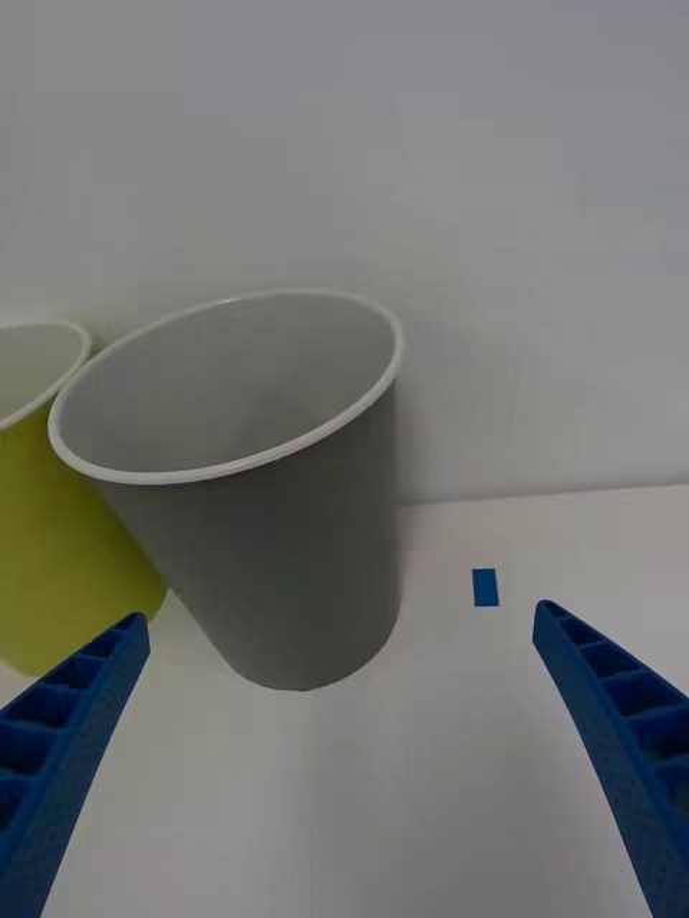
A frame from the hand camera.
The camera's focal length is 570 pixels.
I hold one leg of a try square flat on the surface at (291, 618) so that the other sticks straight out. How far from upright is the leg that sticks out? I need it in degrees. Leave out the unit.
85
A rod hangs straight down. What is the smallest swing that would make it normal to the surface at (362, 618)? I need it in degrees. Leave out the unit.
85
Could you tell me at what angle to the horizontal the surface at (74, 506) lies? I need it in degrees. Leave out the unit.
83
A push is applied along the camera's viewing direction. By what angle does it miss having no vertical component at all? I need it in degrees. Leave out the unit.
37
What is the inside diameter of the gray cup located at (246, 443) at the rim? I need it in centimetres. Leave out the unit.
19
